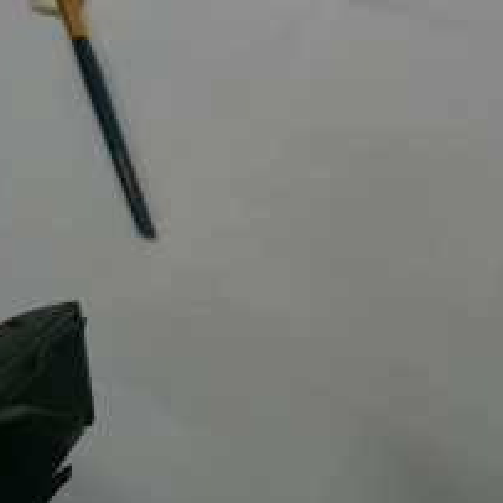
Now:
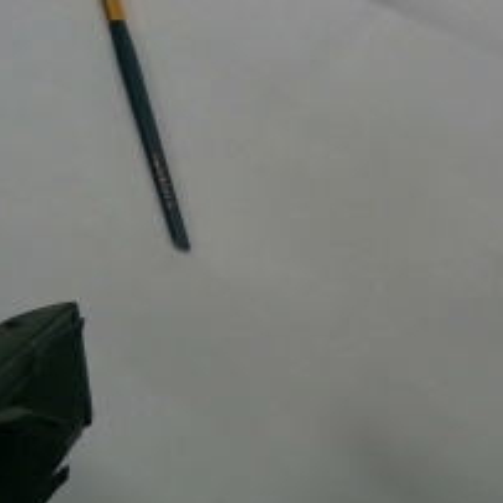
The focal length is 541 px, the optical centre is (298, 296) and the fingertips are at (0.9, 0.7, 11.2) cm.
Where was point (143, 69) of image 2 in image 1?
[106, 79]
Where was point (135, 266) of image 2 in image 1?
[106, 260]
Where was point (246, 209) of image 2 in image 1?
[209, 197]
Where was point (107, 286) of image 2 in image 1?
[83, 282]
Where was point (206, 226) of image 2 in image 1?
[173, 217]
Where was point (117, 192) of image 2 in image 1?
[86, 192]
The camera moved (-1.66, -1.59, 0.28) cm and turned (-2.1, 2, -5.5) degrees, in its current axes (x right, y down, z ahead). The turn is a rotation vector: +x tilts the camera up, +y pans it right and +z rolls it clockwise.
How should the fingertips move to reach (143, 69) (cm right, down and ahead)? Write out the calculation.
Same point in image 1: (106, 79)
Lens distortion: small
Corrected for the turn = (106, 79) rotated by (2.1, -2, 5.5) degrees = (105, 34)
Parallax in x = 105 - 143 = -38 px
Pixels from centre = 105 - 298 = -193 px
Depth = (focal length * move right - pixels from centre * move ahead) / parallax = (541 * (-1.66) - (-193) * 0.28) / (-38) = (-898.06 - (-54.04)) / (-38) = -844.02 / (-38) = 22.2 cm
Right of the camera = (x - centre x) * depth / focal length = (143 - 298) * 22.2 / 541 = -6.4 cm
Down from the camera = (y - centre y) * depth / focal length = (69 - 296) * 22.2 / 541 = -9.3 cm
From the fingertips = (right, down, depth) - fingertips = (-6.4, -9.3, 22.2) - (0.9, 0.7, 11.2) = (-7.3, -10.0, 11.0) cm
If I closed now, would that point be between the fingertips? no
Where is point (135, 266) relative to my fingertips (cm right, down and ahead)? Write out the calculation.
Same point in image 1: (106, 260)
Lens distortion: small
Corrected for the turn = (106, 260) rotated by (2.1, -2, 5.5) degrees = (89, 220)
Parallax in x = 89 - 135 = -46 px
Pixels from centre = 89 - 298 = -209 px
Depth = (focal length * move right - pixels from centre * move ahead) / parallax = (541 * (-1.66) - (-209) * 0.28) / (-46) = (-898.06 - (-58.52)) / (-46) = -839.54 / (-46) = 18.3 cm
Right of the camera = (x - centre x) * depth / focal length = (135 - 298) * 18.3 / 541 = -5.5 cm
Down from the camera = (y - centre y) * depth / focal length = (266 - 296) * 18.3 / 541 = -1.0 cm
From the fingertips = (right, down, depth) - fingertips = (-5.5, -1.0, 18.3) - (0.9, 0.7, 11.2) = (-6.4, -1.7, 7.1) cm
If I closed now, would that point be between the fingertips? no
